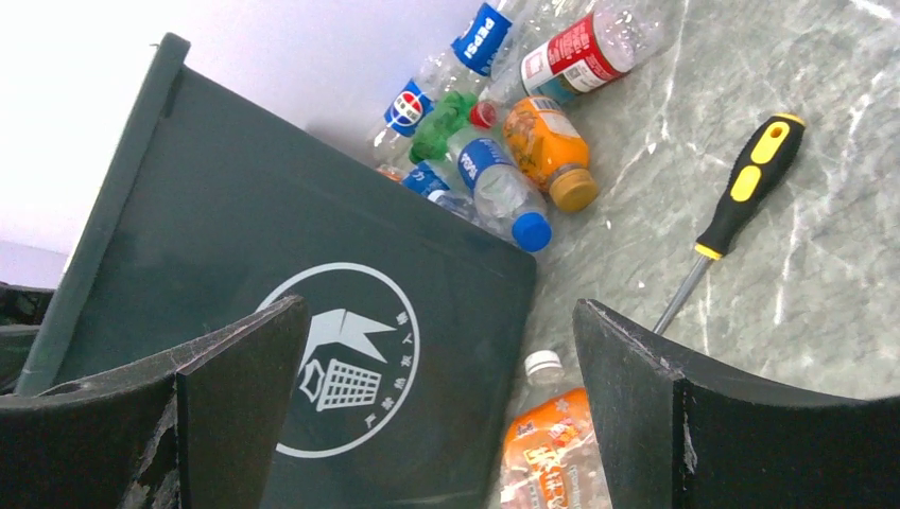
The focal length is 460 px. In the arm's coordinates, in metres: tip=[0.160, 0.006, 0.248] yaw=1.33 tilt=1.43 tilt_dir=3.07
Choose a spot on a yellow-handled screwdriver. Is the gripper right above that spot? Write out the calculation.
Yellow-handled screwdriver: pixel (743, 207)
Spot straight below the gripper: (751, 397)
Gap right in the picture ≈ 0.034 m
Gap up in the picture ≈ 0.116 m
Picture right, in the arm's axes = (cos(yaw), sin(yaw)) = (cos(1.33), sin(1.33)) = (0.238, 0.971)
Picture up, in the arm's axes = (-sin(yaw), cos(yaw)) = (-0.971, 0.238)
Move = gap right × picture right + gap up × picture up = 0.034 × (0.238, 0.971) + 0.116 × (-0.971, 0.238) = (-0.105, 0.061) m
Target = tip + move = (0.160, 0.006) + (-0.105, 0.061) = (0.055, 0.067) m
Distance to move = √((-0.105)² + 0.061²) = 0.121 m
Lined up (within 0.02 m)? 0.121 ≥ 0.02, so no
